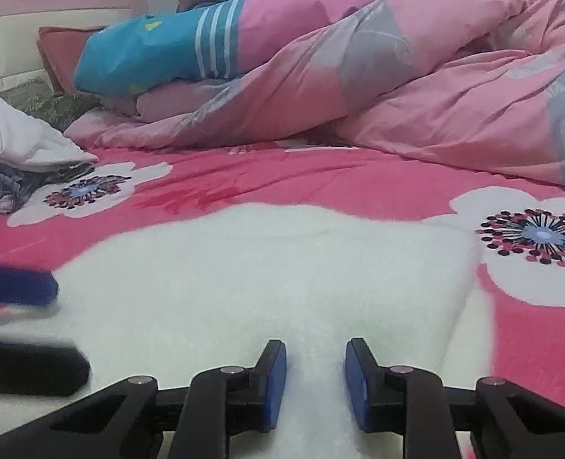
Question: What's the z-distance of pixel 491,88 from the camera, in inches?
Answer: I'd say 21.3 inches.

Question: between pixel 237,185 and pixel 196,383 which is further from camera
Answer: The farther one is pixel 237,185.

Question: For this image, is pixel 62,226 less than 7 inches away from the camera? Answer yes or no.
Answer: No.

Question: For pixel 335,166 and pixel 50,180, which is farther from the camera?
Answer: Pixel 50,180 is further away.

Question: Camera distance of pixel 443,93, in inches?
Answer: Depth: 23.0 inches.

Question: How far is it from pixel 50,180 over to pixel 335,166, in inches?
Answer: Roughly 19.0 inches in a straight line.

